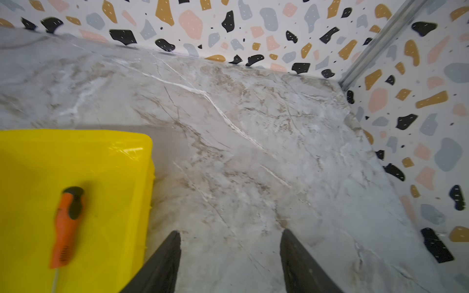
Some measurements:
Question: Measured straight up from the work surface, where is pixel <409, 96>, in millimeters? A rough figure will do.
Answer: Its height is 82 mm.

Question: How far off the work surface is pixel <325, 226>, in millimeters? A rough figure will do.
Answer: Its height is 0 mm.

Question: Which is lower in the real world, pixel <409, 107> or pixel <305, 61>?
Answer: Pixel <305, 61> is lower.

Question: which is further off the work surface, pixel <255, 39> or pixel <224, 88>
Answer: Pixel <255, 39> is higher.

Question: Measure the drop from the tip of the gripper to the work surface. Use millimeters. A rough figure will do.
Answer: The tips are 165 mm up.

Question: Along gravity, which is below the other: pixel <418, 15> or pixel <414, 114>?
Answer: It's pixel <414, 114>.

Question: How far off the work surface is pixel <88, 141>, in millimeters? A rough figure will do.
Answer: Its height is 72 mm.

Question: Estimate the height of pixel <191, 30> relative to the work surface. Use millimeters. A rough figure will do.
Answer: It's 45 mm up.

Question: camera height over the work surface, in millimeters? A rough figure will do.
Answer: The camera is at 270 mm.

